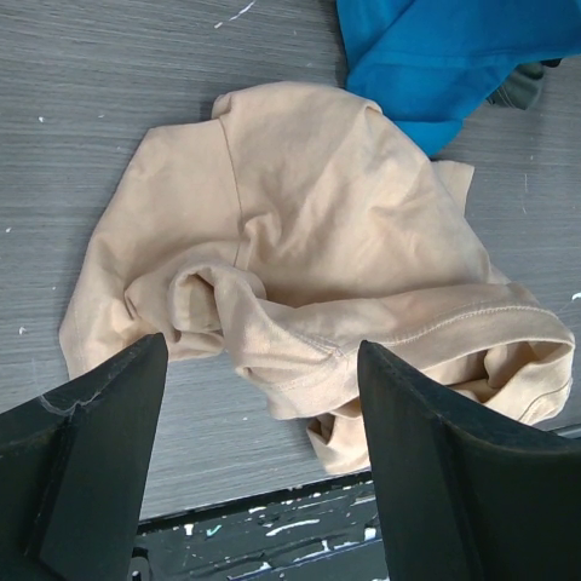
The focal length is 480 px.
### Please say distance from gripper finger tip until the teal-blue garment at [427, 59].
About 0.286 m

